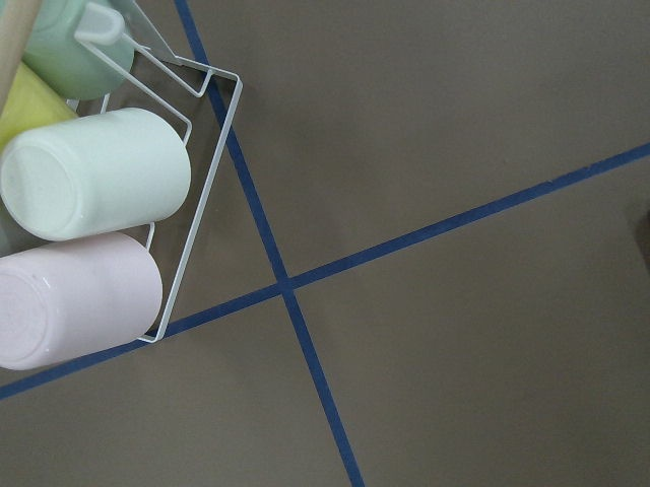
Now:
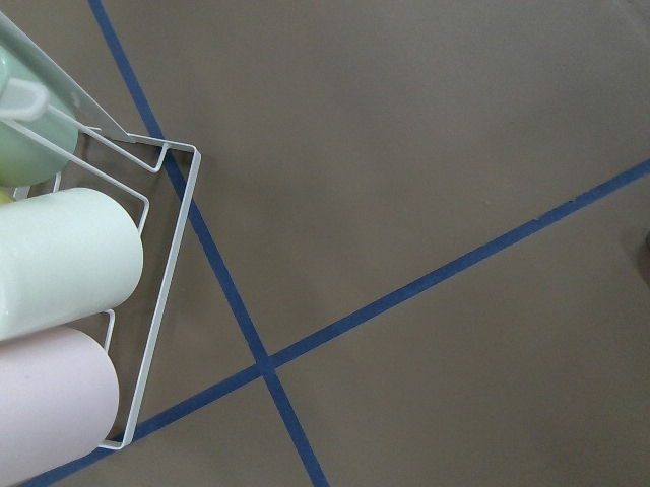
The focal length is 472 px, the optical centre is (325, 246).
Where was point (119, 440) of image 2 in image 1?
[153, 335]
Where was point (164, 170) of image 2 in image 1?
[207, 96]
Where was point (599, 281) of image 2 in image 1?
[598, 245]
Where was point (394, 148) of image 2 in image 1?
[427, 98]
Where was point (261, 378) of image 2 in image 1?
[280, 297]
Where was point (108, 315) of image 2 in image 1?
[149, 226]
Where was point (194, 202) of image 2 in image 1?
[232, 129]
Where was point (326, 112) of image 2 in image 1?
[366, 54]
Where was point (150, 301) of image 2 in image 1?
[187, 218]
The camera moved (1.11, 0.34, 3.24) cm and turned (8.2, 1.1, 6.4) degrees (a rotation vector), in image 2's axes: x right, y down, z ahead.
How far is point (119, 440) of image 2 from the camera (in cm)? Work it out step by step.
Same point in image 1: (153, 335)
Lens distortion: small
With the camera's turn undone = (153, 335) rotated by (-8.2, -1.1, -6.4) degrees = (151, 429)
Disparity in x = 151 - 119 = 32 px
Pixels from centre = 151 - 325 = -174 px
Depth = (focal length * move right - pixels from centre * move ahead) / disparity = (472 * 1.11 - (-174) * 3.24) / 32 = (523.92 - (-563.76)) / 32 = 1087.68 / 32 = 34.0 cm
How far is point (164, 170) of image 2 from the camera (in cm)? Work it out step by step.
Same point in image 1: (207, 96)
Lens distortion: small
With the camera's turn undone = (207, 96) rotated by (-8.2, -1.1, -6.4) degrees = (189, 181)
Disparity in x = 189 - 164 = 25 px
Pixels from centre = 189 - 325 = -136 px
Depth = (focal length * move right - pixels from centre * move ahead) / disparity = (472 * 1.11 - (-136) * 3.24) / 25 = (523.92 - (-440.64)) / 25 = 964.56 / 25 = 38.6 cm
